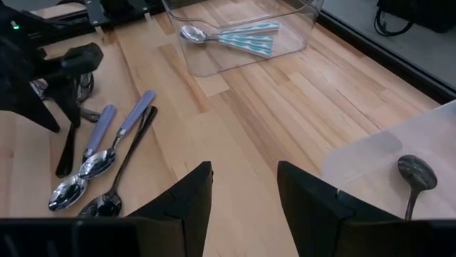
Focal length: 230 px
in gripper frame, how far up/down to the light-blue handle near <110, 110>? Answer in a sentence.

Move the gripper 40 mm down.

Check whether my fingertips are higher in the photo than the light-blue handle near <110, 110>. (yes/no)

No.

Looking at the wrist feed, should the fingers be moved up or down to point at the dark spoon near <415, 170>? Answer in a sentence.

Shift down.

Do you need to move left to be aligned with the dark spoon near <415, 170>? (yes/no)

No.

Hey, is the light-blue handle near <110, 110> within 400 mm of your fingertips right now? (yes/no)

Yes.

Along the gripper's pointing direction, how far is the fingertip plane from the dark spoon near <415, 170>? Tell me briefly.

Approximately 134 mm.

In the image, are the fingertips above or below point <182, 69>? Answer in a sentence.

In the image, the fingertips are below point <182, 69>.

